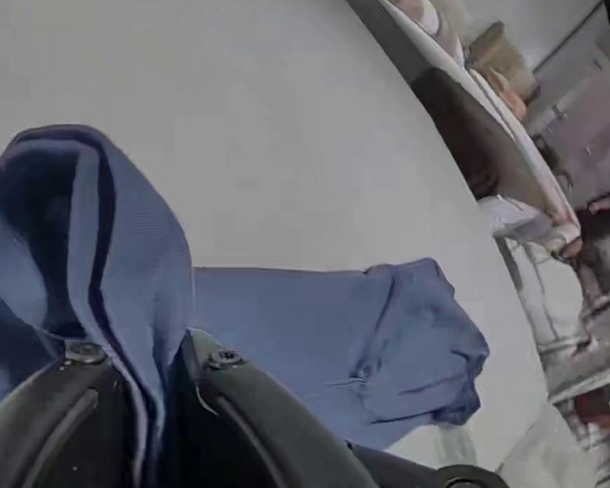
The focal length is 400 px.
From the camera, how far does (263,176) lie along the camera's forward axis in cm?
37.5

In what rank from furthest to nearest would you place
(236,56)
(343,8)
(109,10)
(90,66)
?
(343,8)
(236,56)
(109,10)
(90,66)

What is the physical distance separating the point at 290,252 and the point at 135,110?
17.9 cm

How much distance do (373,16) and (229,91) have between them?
2.288m

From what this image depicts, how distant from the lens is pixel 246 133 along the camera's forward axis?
1.283 feet

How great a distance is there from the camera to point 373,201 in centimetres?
51.6

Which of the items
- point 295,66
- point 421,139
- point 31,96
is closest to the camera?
point 31,96

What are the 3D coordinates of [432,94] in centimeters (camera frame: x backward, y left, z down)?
(-194.7, -69.0, -71.3)

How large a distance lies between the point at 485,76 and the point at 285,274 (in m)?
5.066

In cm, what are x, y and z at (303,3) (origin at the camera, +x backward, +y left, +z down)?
(-83.3, -2.7, -54.9)

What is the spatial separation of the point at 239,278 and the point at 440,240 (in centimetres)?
43.1

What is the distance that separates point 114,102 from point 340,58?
0.598 m

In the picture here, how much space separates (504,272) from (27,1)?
0.959 metres

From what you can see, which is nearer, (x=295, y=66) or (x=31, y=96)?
(x=31, y=96)

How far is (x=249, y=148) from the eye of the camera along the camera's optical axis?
379mm

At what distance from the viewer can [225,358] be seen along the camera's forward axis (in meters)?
0.095

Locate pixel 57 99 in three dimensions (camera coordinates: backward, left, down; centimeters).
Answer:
(-24.1, 17.9, -10.5)

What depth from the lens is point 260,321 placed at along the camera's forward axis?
0.277 meters

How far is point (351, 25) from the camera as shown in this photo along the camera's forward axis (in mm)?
1049

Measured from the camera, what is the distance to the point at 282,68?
1.761 ft

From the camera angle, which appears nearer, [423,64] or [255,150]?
[255,150]

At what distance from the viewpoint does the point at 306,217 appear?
39.3 centimetres

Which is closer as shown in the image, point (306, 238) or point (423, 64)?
point (306, 238)
